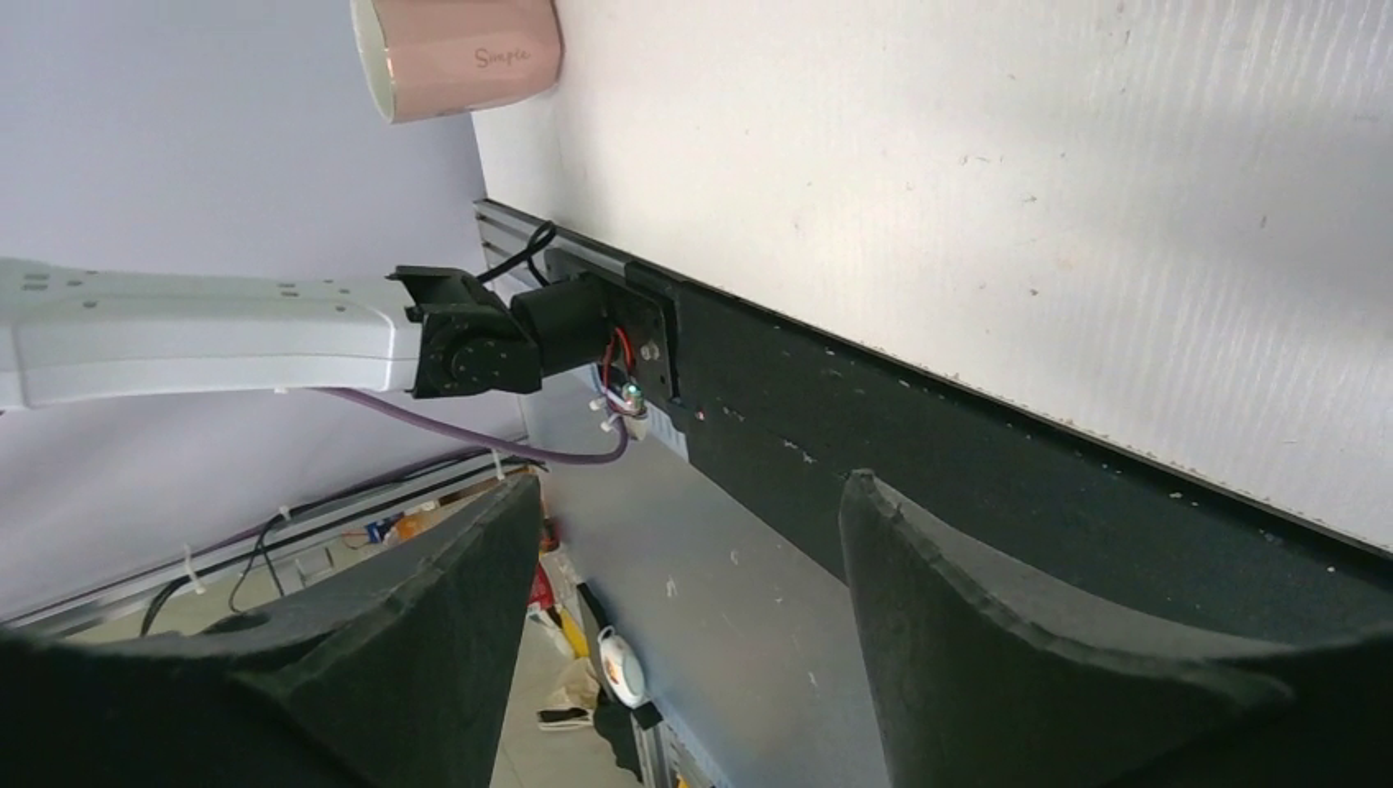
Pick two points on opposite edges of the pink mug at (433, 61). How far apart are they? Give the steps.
True size ≈ 12.3 cm
Endpoints: (362, 61), (559, 61)
Size in pixels = 559 - 362 = 197 px
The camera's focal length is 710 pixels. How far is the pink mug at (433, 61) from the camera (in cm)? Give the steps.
Depth = focal length * true size / size in pixels = 710 * 12.3 / 197 = 44.3 cm
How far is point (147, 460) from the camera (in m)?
0.676
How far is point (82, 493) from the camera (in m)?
0.657
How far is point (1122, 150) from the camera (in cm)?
18.8
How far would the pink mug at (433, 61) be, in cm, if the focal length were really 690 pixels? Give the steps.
Depth = focal length * true size / size in pixels = 690 * 12.3 / 197 = 43.1 cm
